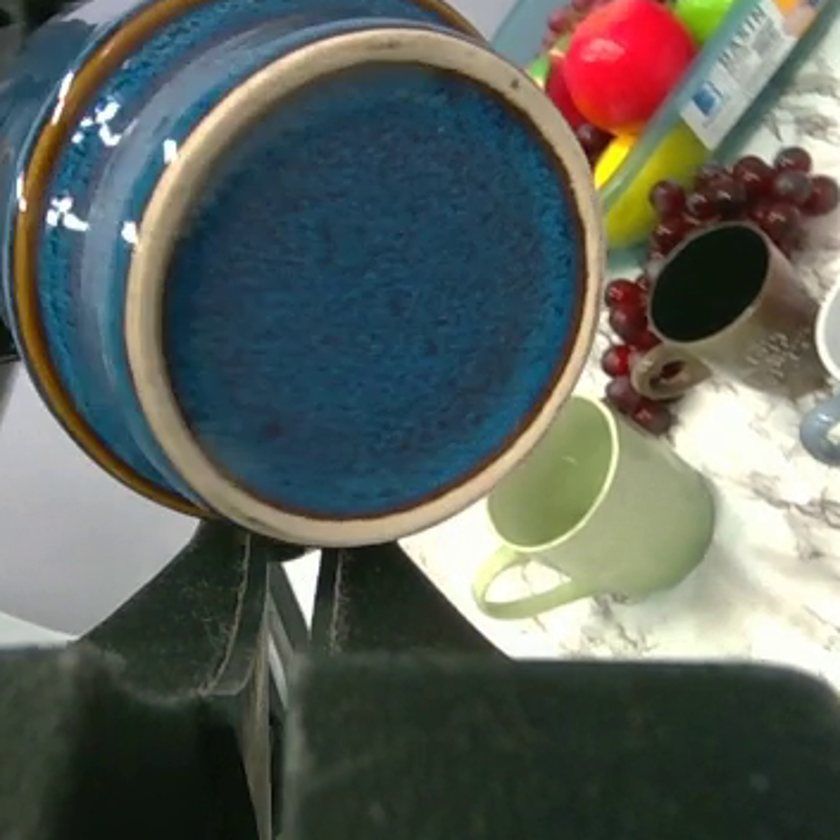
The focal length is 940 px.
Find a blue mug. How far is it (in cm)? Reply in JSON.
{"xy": [291, 229], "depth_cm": 8.9}
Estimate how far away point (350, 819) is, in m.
0.031
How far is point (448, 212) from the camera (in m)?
0.095
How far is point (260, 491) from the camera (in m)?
0.095
